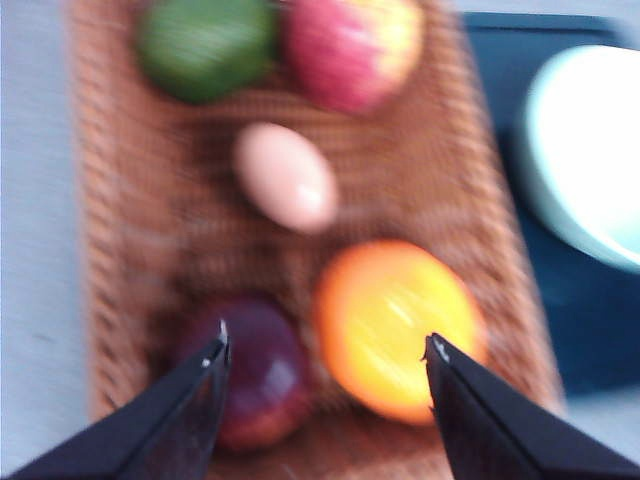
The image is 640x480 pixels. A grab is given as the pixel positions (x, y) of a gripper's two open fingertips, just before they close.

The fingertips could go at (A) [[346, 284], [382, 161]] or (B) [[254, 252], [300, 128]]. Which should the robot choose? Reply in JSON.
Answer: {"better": "B", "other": "misses"}

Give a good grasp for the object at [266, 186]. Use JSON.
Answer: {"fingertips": [[231, 213], [330, 167]]}

